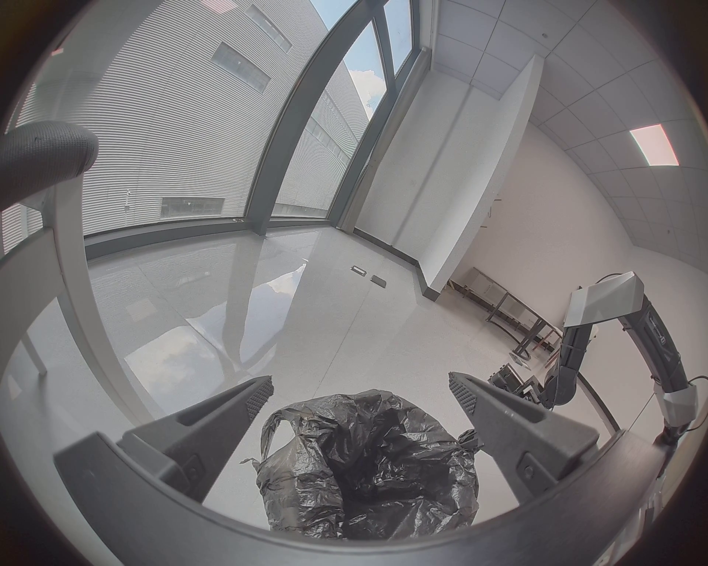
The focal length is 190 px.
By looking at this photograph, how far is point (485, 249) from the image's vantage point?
7.692 feet

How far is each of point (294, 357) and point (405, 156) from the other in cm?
281.0

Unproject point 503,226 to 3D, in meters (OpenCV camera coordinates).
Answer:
(2.091, -0.800, 2.185)

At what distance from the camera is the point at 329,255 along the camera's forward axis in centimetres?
142.6

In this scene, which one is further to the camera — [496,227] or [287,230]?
[496,227]

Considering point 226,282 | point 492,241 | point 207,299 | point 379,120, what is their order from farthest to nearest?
point 492,241
point 379,120
point 226,282
point 207,299

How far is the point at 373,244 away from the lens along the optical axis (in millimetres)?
2686

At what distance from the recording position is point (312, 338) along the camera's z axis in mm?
622

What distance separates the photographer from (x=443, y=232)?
79.33 inches

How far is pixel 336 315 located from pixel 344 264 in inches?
26.35

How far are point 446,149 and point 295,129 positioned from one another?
2237 mm

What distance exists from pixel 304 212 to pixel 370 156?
1.179 m

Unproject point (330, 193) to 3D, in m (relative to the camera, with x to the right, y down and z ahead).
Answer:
(-0.282, -1.125, 2.223)

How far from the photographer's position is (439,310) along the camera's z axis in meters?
1.483

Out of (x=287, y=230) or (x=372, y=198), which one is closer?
(x=287, y=230)

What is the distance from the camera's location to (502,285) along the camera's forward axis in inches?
94.62

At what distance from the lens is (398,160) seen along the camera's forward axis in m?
2.340

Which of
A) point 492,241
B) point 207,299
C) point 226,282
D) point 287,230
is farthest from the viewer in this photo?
point 492,241

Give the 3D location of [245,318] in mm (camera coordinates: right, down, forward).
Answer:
(-342, 111, 551)

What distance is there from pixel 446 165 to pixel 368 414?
295.5 cm

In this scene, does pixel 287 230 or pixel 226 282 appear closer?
pixel 226 282

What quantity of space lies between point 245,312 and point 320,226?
5.940 ft

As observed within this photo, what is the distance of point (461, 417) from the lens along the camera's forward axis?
555 mm
